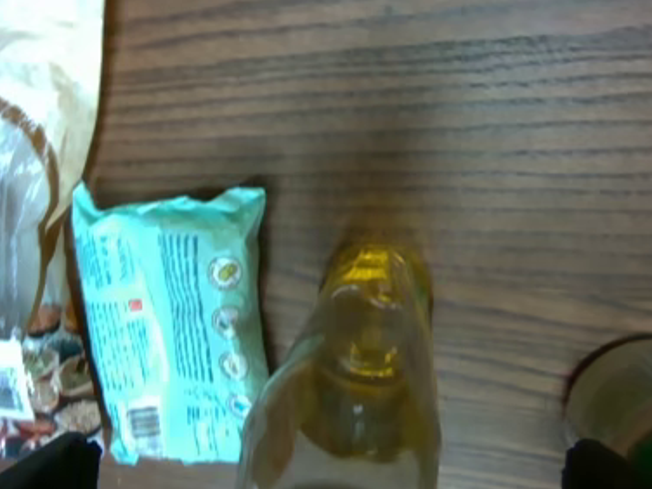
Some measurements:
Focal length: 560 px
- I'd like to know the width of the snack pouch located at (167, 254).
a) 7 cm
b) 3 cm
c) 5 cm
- a)
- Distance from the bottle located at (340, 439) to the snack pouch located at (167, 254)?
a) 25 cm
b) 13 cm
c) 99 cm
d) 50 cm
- b)
